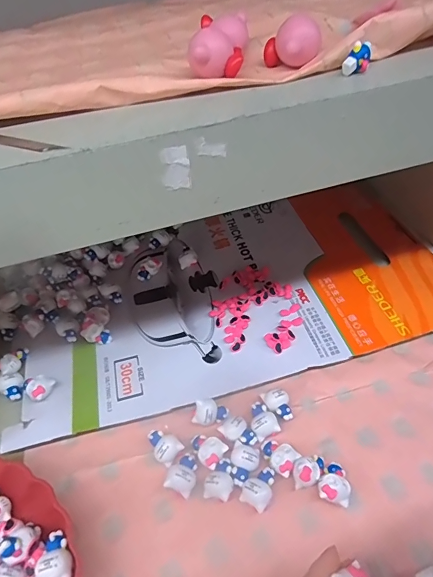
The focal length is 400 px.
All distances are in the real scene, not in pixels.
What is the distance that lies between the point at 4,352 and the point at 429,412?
457 millimetres

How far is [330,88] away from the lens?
253 millimetres

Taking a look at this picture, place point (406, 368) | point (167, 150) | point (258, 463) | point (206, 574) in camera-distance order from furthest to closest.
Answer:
1. point (406, 368)
2. point (258, 463)
3. point (206, 574)
4. point (167, 150)

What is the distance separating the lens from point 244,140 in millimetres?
233

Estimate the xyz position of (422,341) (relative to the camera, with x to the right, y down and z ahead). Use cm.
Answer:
(22.7, 5.8, 43.8)

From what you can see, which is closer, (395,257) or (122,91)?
(122,91)

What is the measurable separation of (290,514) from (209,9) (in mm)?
438

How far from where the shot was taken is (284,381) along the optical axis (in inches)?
16.19

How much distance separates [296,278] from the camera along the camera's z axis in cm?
49.9

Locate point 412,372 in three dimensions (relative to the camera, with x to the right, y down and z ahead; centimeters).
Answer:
(20.4, 8.7, 41.5)

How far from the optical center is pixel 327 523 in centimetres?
32.0

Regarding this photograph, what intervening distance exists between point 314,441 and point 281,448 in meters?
0.037

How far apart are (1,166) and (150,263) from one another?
31.7 cm

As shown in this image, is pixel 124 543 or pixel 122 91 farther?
pixel 124 543

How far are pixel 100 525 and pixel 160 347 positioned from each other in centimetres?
17.7

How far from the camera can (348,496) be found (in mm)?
331

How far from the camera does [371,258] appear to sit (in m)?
0.514

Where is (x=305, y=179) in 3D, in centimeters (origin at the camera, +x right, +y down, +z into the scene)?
(5.9, -7.2, 26.4)

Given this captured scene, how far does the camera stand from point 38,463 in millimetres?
375

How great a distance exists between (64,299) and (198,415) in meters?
0.225

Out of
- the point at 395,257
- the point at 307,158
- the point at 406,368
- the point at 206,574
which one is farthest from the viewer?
the point at 395,257

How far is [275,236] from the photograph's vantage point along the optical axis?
0.561 m

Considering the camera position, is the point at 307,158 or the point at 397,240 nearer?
the point at 307,158
